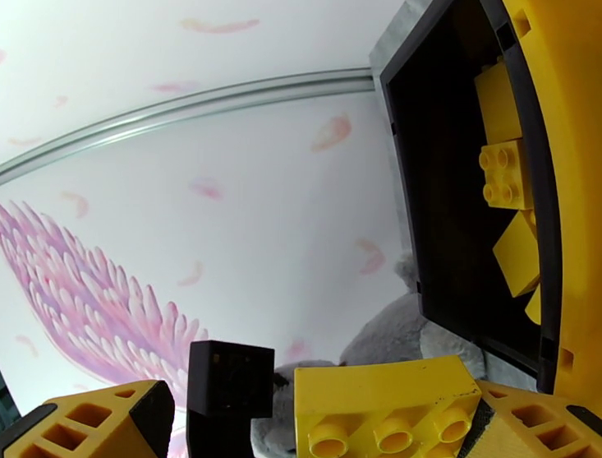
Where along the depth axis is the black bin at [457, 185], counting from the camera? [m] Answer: Roughly 0.180 metres.
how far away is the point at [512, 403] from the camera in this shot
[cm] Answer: Roughly 6.9 centimetres.
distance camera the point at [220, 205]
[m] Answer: Roughly 0.505 metres.
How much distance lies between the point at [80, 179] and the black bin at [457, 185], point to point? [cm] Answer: Roughly 55.2 centimetres.
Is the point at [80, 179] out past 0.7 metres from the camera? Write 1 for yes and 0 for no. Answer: 0
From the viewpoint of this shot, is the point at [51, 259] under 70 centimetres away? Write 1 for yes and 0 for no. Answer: 1
